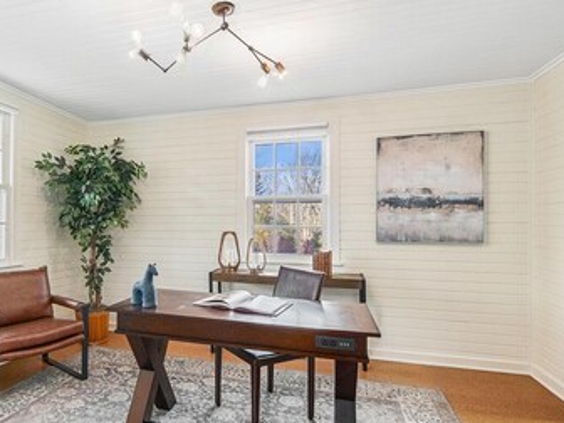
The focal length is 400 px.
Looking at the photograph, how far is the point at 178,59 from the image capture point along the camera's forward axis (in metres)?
2.99

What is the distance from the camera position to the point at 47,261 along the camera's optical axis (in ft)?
12.6

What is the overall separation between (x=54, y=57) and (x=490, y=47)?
3268 mm

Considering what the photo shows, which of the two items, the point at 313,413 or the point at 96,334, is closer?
the point at 313,413

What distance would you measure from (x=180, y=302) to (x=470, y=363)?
286cm

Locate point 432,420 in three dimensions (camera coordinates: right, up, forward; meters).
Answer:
(0.93, -1.36, 2.77)

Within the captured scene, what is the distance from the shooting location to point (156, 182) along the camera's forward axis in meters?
4.41

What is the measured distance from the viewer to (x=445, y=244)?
3.96 metres

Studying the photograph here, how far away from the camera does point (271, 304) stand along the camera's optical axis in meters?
2.28

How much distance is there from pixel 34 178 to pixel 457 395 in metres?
4.21

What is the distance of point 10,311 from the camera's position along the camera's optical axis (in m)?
2.85

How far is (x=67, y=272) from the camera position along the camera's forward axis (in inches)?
165

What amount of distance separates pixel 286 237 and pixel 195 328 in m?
2.33

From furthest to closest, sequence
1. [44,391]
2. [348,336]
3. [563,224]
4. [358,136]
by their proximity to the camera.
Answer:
[358,136] > [563,224] > [44,391] > [348,336]

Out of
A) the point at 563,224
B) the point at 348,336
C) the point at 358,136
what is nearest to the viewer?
the point at 348,336

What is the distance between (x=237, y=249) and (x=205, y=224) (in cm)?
53

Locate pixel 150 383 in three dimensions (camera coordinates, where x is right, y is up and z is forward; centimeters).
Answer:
(-79, -102, 220)

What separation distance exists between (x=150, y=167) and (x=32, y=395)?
2657 mm

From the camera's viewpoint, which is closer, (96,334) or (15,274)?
(15,274)

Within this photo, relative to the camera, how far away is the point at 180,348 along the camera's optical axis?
392 cm

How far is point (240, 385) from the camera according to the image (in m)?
3.05

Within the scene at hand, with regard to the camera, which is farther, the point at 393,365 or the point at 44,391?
the point at 393,365

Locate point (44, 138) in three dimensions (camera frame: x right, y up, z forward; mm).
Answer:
(-2540, 780, 3802)
